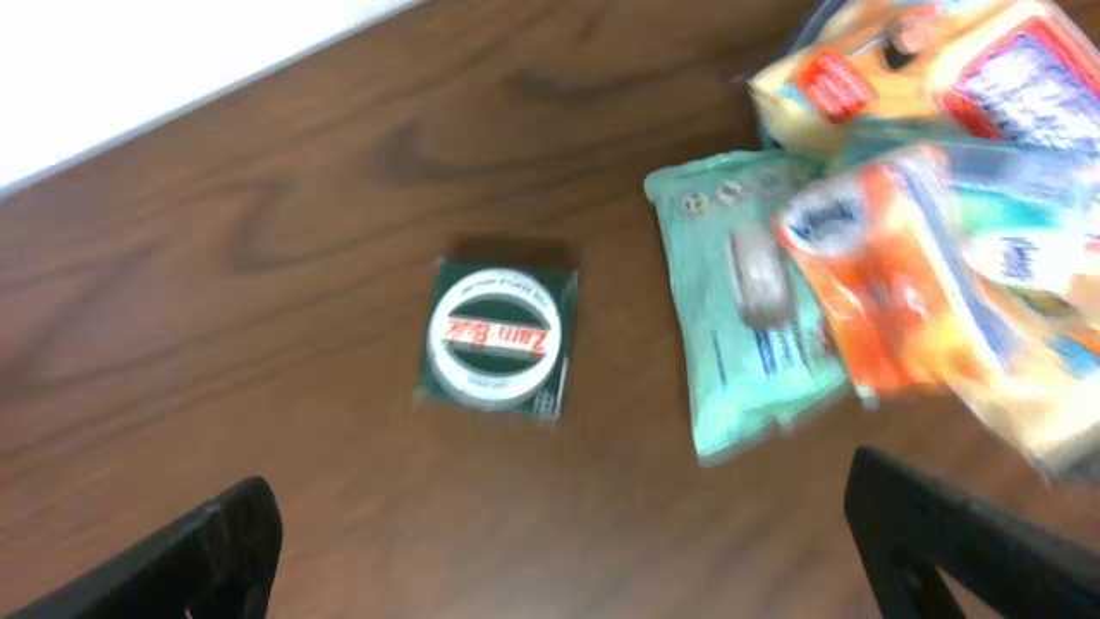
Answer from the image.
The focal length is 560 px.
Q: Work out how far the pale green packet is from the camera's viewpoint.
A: 0.220 meters
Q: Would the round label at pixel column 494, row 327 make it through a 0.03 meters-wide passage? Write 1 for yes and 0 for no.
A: 0
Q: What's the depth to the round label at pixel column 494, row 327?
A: 0.242 meters
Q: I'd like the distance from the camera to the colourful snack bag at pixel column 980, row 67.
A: 0.206 meters
